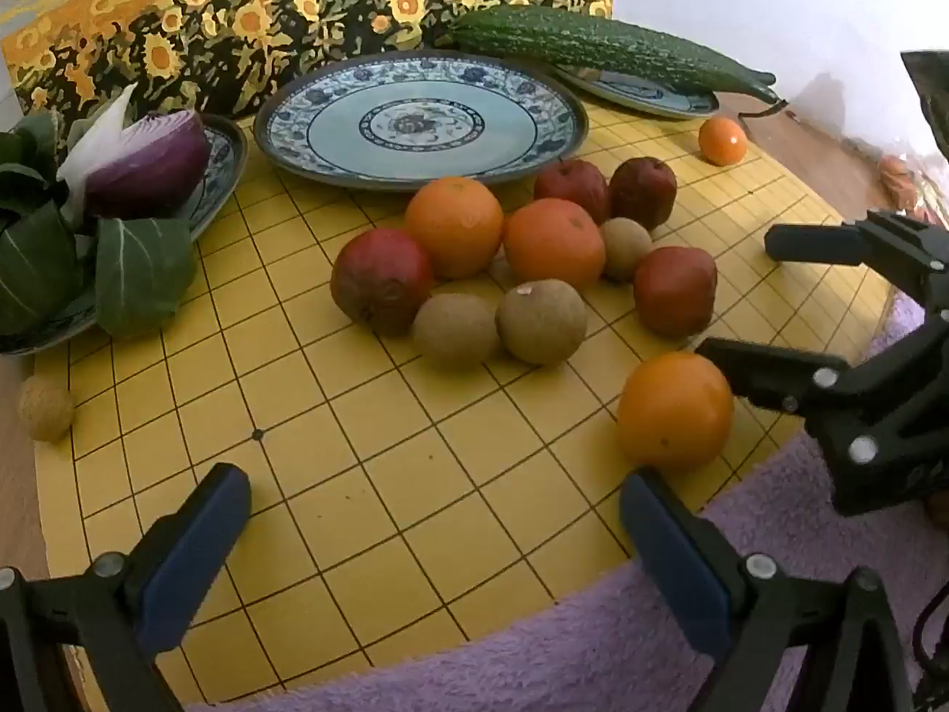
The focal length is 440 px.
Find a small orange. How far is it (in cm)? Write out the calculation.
Position in the image: (454, 216)
Edge pixels: (429, 183), (487, 266)
Span in the image = √((487 - 429)² + (266 - 183)²) = 101 px
Real span ≈ 3.4 cm
Depth = focal length · real span / span in the image = 440 · 3.4 / 101 = 14.8 cm
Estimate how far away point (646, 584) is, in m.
0.091
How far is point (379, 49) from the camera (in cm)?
26.5
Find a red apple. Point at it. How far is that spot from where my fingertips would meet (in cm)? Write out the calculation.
Where the fingertips would meet: at (432, 458), depth ≈ 13.1 cm
Red apple: at (382, 276), depth ≈ 12.4 cm
Ahead = object depth - fingertip depth = 12.4 - 13.1 = -0.7 cm
Right of the fingertips ≈ -1.4 cm
Down from the fingertips ≈ -5.4 cm
Straight-line distance = √(ahead² + right² + down²) = √((-0.7)² + (-1.4)² + (-5.4)²) = 5.6 cm
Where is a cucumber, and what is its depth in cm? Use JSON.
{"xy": [559, 37], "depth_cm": 23.1}
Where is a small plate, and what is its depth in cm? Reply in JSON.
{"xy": [394, 119], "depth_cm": 22.3}
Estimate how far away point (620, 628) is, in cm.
8.5
